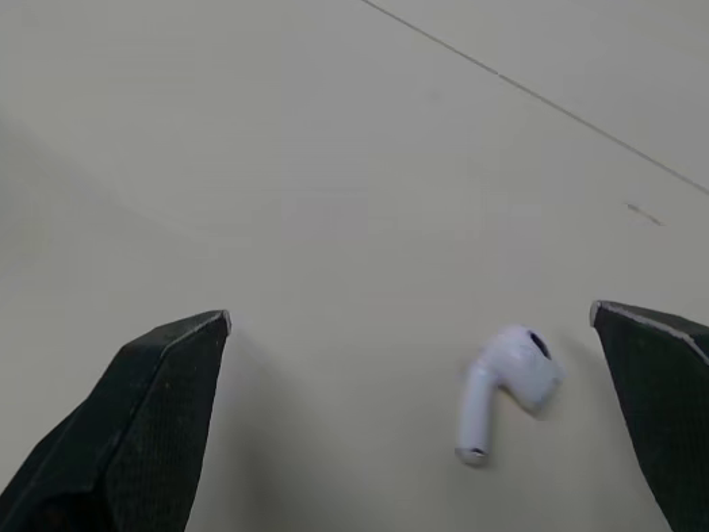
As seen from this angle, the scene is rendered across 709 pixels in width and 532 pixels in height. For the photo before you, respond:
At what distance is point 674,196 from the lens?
168mm

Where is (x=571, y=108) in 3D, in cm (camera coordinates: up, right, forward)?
(5.7, 7.8, 18.8)

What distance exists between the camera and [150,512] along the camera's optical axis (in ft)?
0.216

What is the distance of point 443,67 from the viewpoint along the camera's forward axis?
0.642 ft

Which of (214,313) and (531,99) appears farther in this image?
(531,99)

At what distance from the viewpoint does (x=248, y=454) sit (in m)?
0.105

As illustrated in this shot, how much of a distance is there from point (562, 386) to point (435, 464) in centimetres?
3.5

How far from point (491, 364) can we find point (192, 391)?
0.217 feet

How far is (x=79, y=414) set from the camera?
6.4 centimetres

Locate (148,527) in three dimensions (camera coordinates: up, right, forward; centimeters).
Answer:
(-3.2, -2.5, 6.5)

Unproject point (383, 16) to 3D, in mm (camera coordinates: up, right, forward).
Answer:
(100, 12, 211)

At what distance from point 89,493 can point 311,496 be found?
0.176ft

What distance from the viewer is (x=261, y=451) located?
106mm

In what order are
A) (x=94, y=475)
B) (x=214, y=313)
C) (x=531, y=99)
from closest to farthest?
1. (x=94, y=475)
2. (x=214, y=313)
3. (x=531, y=99)

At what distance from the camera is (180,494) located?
75mm

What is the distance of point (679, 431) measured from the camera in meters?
0.073

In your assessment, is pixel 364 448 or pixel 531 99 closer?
pixel 364 448

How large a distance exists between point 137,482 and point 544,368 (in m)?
0.086

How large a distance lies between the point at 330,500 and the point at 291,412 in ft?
0.064

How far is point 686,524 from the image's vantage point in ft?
0.235

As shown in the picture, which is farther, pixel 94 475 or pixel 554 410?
pixel 554 410

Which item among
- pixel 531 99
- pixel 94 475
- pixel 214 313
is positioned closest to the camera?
pixel 94 475

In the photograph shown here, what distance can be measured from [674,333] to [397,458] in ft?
0.190
